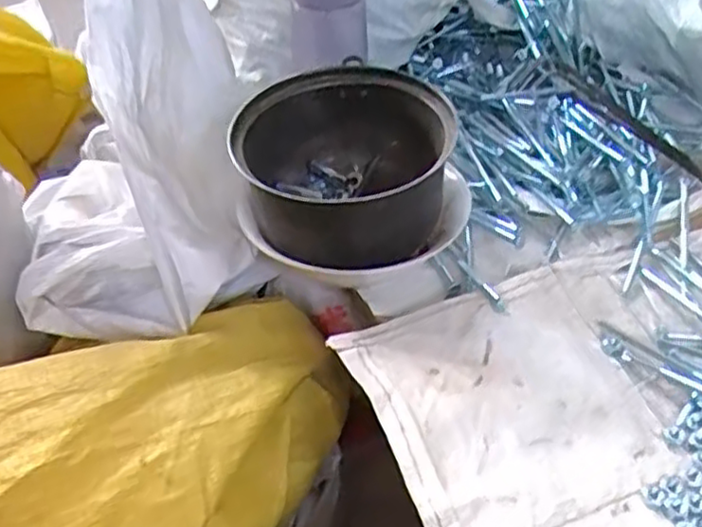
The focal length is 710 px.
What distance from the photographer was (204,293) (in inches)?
25.08

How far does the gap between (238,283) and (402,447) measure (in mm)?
317

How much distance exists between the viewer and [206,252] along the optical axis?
617mm

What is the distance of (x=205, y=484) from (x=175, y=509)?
2.6 cm

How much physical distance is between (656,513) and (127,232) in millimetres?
461

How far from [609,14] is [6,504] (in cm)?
84.6

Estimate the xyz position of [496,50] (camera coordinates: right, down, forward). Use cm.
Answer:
(20.5, -29.9, 99.9)

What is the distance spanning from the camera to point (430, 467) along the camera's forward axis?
0.449 meters

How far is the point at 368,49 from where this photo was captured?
77.4 cm

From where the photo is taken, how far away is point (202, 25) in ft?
2.545

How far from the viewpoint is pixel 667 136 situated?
79.7cm

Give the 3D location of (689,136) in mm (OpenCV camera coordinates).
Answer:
(381, -143, 800)

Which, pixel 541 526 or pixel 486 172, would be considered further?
pixel 486 172

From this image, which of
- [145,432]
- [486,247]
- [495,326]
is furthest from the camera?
[486,247]

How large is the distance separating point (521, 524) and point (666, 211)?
1.271 ft

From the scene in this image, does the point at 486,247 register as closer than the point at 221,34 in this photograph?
Yes

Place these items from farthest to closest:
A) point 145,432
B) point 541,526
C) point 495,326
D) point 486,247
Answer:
point 486,247 → point 495,326 → point 145,432 → point 541,526

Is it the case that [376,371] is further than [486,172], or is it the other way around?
[486,172]

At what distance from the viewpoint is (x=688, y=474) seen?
1.535 ft

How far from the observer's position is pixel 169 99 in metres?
0.718

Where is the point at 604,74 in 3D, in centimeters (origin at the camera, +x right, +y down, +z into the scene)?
(32.5, -24.2, 91.0)

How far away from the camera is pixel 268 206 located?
1.786 feet

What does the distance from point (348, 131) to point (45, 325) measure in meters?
0.316
